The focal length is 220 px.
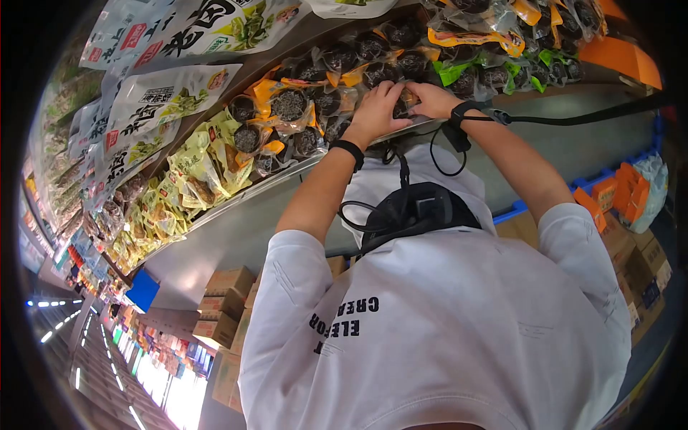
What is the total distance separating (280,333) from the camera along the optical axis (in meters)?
0.191

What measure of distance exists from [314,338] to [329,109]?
1.588 feet

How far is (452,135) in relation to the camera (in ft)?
1.222

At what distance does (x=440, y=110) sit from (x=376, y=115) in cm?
12.8

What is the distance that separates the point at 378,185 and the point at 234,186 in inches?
15.99

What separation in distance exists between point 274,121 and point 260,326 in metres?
0.486

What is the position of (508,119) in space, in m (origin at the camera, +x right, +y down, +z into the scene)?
(0.167, -0.109, 0.180)

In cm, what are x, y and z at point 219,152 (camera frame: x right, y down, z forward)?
(-37.1, -18.1, 49.7)

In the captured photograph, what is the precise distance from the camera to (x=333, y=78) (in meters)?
0.433

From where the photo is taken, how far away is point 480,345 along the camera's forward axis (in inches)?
5.36

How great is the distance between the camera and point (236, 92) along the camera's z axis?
40.1cm

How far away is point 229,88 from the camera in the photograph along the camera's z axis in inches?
14.06

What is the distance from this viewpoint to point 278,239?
0.277 m

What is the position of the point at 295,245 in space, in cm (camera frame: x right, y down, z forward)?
(-7.5, 3.3, 26.7)

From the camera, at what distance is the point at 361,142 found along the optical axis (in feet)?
1.295

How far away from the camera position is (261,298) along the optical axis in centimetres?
23.0
